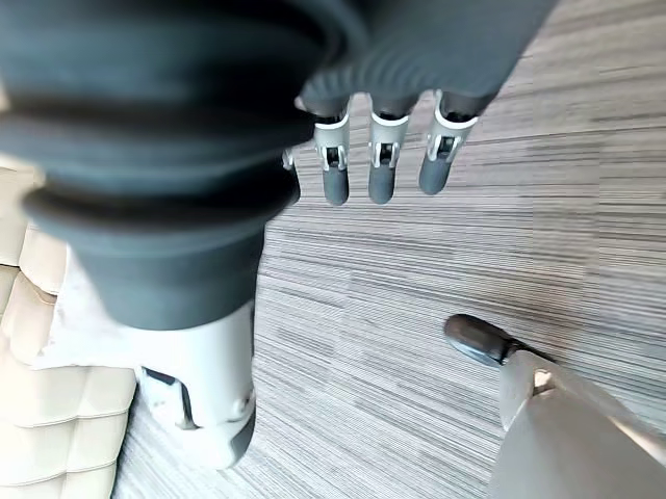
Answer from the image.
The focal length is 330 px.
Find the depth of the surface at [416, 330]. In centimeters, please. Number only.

66.8

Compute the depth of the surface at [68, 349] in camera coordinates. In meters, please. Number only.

0.970

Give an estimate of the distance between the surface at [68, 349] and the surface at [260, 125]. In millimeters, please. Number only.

1201

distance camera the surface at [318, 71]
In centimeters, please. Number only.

6.6

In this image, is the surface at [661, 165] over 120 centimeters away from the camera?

no

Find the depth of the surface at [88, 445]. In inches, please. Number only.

44.2

